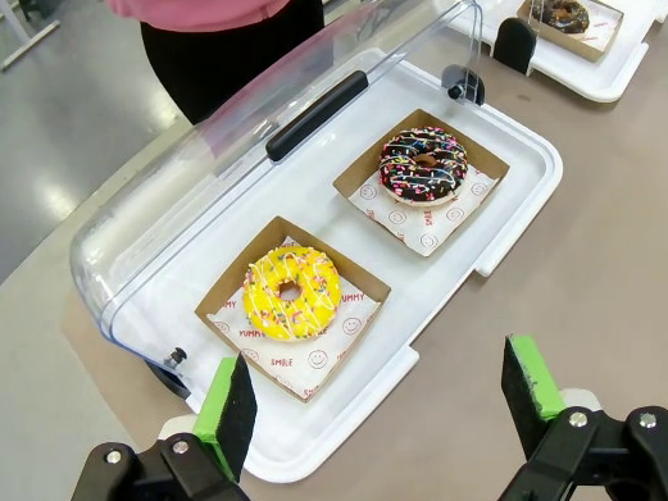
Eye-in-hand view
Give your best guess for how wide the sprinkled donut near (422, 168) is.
roughly 9.1 cm

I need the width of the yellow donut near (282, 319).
Maybe 9.1 cm.

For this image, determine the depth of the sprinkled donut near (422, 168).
About 47.1 cm from the camera.

